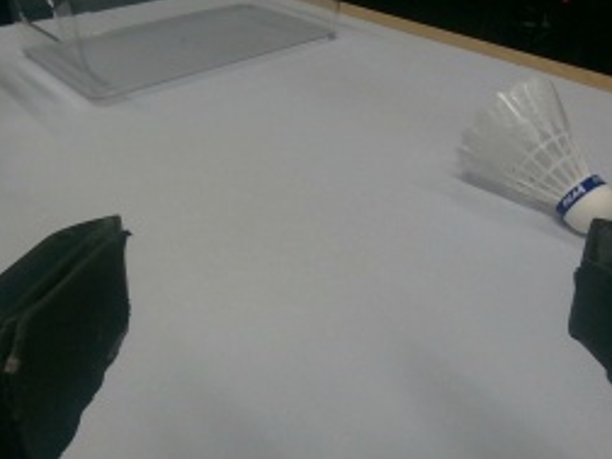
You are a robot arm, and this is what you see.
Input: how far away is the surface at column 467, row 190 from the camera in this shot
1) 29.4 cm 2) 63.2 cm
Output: 1
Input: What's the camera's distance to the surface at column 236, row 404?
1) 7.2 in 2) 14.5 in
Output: 1
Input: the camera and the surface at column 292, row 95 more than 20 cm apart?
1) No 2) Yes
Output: 2
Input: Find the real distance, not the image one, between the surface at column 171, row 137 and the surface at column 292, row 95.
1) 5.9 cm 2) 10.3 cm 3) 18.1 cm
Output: 2
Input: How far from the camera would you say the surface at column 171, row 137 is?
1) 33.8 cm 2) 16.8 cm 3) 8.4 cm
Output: 1
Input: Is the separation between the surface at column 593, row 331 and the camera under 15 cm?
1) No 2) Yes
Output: 2
